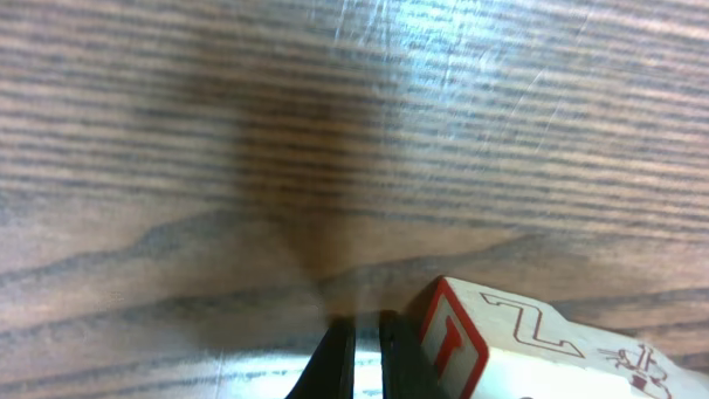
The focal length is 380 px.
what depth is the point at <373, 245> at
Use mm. 89 mm.
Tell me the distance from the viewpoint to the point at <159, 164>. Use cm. 8.2 cm.
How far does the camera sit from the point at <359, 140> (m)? 0.082 m.
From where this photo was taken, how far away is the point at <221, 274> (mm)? 89 mm.
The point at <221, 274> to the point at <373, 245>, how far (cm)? 3.6 cm.
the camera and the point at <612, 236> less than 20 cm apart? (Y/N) Y.
